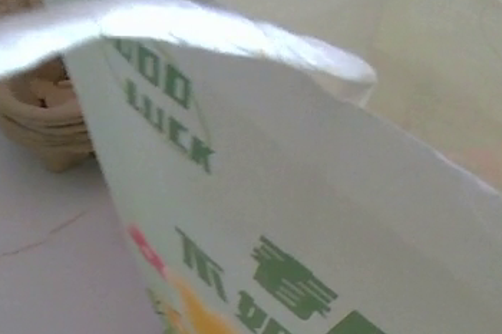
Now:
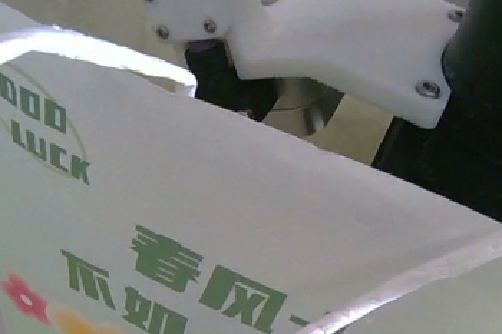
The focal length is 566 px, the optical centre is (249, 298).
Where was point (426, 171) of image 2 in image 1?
moved
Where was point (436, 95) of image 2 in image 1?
out of view
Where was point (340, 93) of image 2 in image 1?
moved
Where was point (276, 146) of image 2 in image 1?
moved
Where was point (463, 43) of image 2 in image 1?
moved
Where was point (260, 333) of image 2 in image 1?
moved
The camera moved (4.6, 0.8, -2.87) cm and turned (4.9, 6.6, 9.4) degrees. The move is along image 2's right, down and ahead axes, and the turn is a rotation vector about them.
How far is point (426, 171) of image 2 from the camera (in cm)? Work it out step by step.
Match in image 1: it moved, so can't triangulate
Depth by eye ≈ 12.6 cm
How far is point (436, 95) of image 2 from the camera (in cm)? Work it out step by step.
Match in image 1: out of view, so can't triangulate
Depth by eye ≈ 12.9 cm
